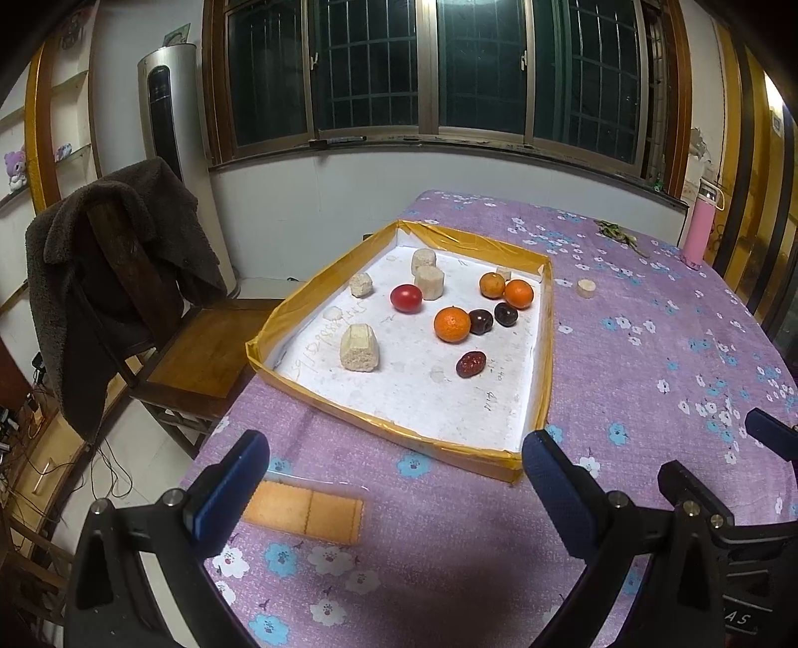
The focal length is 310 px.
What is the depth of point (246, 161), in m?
1.414
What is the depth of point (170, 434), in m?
0.734
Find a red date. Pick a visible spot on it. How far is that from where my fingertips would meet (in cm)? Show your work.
Where the fingertips would meet: pixel (393, 422), depth: about 13.1 cm
Red date: pixel (470, 364), depth: about 25.2 cm
Ahead = object depth - fingertip depth = 25.2 - 13.1 = 12.1 cm
Right of the fingertips: about 6.4 cm
Down from the fingertips: about -1.7 cm
Straight-line distance = sqrt(ahead^2 + right^2 + down^2) = sqrt(12.1^2 + 6.4^2 + (-1.7)^2) = 13.8 cm
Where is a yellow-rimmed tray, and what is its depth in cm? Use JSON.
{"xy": [546, 349], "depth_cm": 23.9}
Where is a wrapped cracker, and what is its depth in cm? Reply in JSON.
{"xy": [304, 511], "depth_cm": 16.7}
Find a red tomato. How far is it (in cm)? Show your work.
Location: (405, 298)
Edge pixels: (390, 299), (422, 299)
Apparent size = 422 - 390 = 32 px
Physical size: about 3.3 cm
Depth = focal length * physical size / apparent size = 310 * 3.3 / 32 = 32.0 cm
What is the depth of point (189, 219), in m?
0.715
